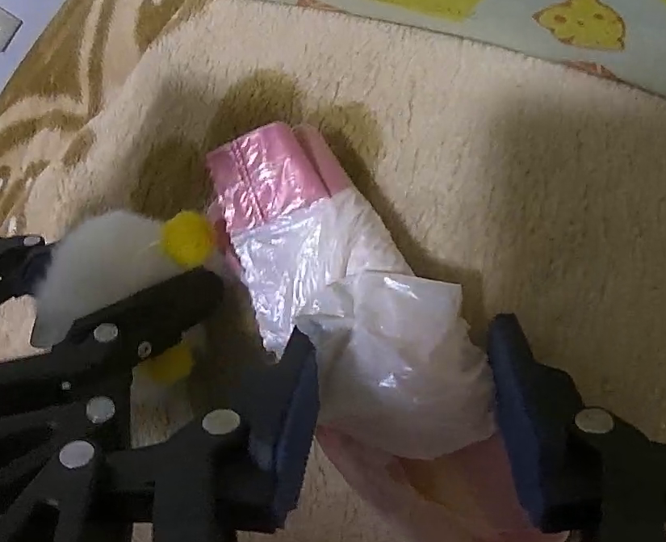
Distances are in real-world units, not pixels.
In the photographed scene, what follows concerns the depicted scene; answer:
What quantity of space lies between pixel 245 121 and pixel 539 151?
10.7cm

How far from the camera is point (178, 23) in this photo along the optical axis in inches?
8.23

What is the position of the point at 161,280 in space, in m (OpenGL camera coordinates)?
(-0.052, -0.004, -0.146)

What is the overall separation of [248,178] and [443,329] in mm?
70

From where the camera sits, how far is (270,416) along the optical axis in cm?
8.5

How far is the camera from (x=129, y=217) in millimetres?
149

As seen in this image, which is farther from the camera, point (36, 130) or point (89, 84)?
point (36, 130)

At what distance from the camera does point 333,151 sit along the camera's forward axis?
160mm

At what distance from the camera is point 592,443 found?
2.73 inches

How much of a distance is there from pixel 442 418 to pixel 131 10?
0.277 metres

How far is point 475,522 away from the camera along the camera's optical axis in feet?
0.366

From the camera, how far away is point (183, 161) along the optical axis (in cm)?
18.9

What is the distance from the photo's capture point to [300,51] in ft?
0.566

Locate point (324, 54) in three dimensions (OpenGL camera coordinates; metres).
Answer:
(-0.005, 0.077, -0.167)

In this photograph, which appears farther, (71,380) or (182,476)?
(71,380)

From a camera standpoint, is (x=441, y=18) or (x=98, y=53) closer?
(x=441, y=18)

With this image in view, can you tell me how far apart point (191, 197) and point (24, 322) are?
0.144 metres
